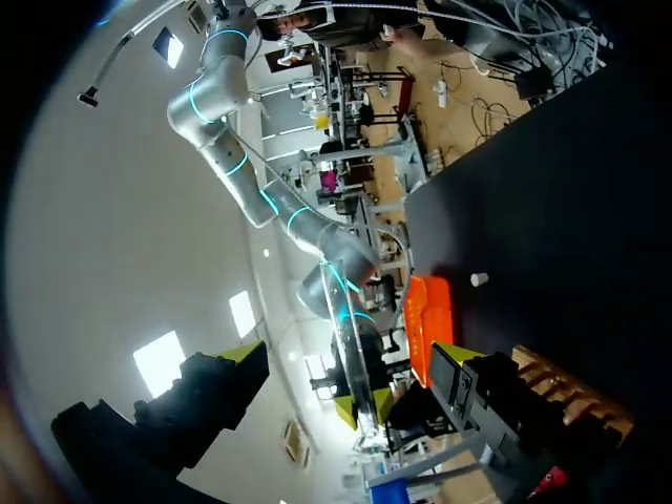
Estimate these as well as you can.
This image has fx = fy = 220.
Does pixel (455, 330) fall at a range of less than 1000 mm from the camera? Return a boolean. true
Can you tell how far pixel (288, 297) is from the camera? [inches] 210.3 in
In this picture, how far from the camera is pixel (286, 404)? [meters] 3.573 m
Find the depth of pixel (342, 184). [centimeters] 471.4 cm
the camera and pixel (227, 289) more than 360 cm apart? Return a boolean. false
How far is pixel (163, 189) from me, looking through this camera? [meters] 1.610 m
